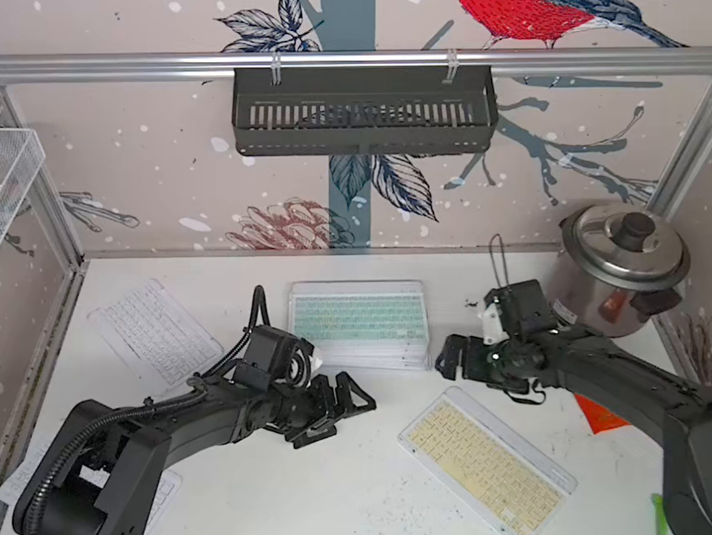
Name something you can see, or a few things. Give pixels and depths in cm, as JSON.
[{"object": "steel rice cooker", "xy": [621, 250], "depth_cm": 96.6}, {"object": "black hanging wire basket", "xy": [330, 118], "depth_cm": 106.7}]
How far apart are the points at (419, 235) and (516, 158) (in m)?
0.247
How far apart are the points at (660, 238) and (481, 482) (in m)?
0.504
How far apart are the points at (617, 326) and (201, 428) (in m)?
0.803
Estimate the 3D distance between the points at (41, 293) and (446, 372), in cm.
81.8
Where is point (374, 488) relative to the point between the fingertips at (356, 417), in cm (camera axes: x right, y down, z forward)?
2.8, 10.9, 0.6
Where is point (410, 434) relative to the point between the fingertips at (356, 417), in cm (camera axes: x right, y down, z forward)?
9.1, 3.9, 6.2
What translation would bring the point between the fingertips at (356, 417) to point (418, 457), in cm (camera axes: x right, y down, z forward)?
10.1, 7.1, 3.8
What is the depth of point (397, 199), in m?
1.197
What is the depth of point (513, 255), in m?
1.230
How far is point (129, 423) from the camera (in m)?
0.528
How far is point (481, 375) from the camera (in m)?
0.860
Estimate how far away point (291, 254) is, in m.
1.269
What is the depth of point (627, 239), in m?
0.977
